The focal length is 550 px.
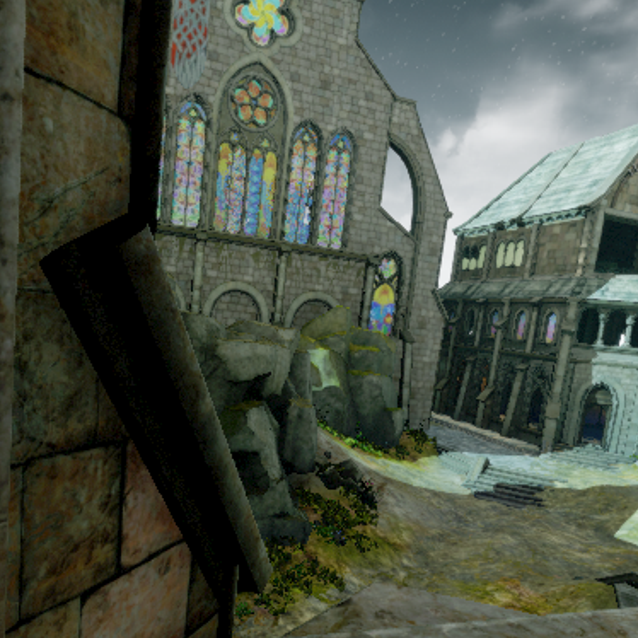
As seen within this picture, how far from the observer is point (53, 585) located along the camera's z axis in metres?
1.40

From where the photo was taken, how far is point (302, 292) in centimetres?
3336

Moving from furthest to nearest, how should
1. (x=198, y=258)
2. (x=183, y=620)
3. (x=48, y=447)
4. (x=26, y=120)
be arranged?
(x=198, y=258), (x=183, y=620), (x=48, y=447), (x=26, y=120)

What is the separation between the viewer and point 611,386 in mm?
33326

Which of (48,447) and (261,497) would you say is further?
(261,497)

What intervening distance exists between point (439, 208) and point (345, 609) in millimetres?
35980

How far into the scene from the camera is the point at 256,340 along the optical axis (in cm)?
1980

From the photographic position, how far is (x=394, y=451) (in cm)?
3028

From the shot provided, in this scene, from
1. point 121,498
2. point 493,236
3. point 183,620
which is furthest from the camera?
point 493,236

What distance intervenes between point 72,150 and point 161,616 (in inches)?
63.9

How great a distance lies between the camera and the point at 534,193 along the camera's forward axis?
42624 mm

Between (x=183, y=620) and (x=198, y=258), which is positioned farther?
(x=198, y=258)

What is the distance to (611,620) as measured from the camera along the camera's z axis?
2.91 metres

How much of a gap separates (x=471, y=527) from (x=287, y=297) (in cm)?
1668

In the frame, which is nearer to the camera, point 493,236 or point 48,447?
point 48,447

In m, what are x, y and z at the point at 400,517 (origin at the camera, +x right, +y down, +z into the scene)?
(3.26, 8.08, 21.57)

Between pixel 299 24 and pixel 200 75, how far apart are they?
6.42 meters

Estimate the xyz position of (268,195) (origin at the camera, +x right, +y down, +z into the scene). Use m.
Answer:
(-4.76, -10.83, 51.28)

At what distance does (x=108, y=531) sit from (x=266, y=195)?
5513 cm

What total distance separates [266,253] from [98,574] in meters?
31.3

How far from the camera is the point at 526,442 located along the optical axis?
3529 cm

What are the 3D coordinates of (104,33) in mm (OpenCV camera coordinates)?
(-563, -731, 1496)

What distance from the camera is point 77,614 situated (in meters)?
1.49
